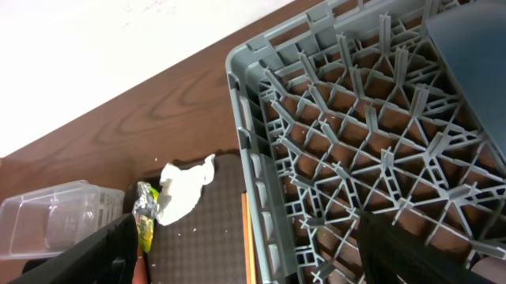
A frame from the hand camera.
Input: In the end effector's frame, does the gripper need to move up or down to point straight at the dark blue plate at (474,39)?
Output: up
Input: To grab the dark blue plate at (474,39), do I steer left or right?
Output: right
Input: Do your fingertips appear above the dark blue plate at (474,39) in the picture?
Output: no
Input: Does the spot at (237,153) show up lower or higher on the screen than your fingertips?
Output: higher
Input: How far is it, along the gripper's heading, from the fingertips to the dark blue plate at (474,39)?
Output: around 10.4cm
